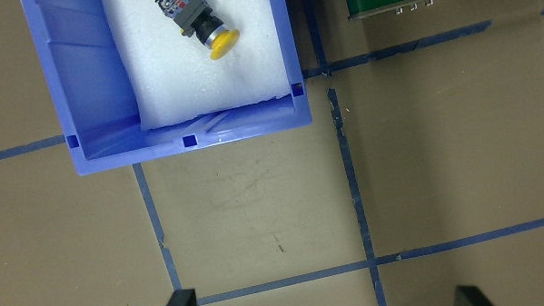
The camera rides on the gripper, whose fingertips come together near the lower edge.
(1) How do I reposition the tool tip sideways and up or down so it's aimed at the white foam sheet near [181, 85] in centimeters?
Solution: Shift 12.9 centimeters left and 8.9 centimeters up.
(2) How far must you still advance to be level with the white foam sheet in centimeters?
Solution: 29.4 centimeters from the fingertips.
